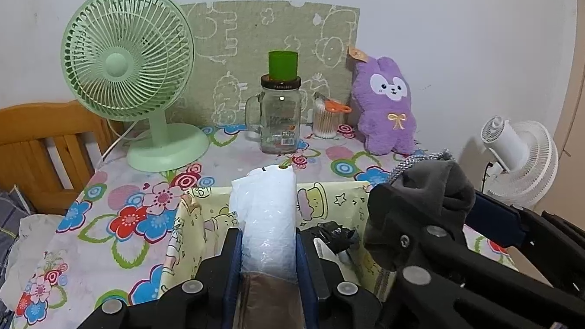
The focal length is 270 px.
Q1. With only rightward moves allowed in the camera's view, which of the green fan or the purple plush rabbit should be moved to close the gap between them?
a) the purple plush rabbit
b) the green fan
A1. b)

Q2. If a second camera were placed far out along the first camera's view direction, facing back at it, which object would it see as closer, the purple plush rabbit or the green fan?
a) the purple plush rabbit
b) the green fan
A2. a)

Q3. Would the gripper need to open wider for the green cap near <281, 62> than for the purple plush rabbit?
a) no
b) yes
A3. a)

Q4. If one were laid flat on top of the other, which could completely hide the other from above, the purple plush rabbit or the green cap near <281, 62>?
a) the purple plush rabbit
b) the green cap
A4. a)

Q5. Which of the green fan or the purple plush rabbit sits with a smaller gap to the image's upper border?
a) the purple plush rabbit
b) the green fan
A5. b)

Q6. If the arm carries something sideways from the green cap near <281, 62> to the green fan, which direction does it move across the picture, left or right?
a) right
b) left
A6. b)

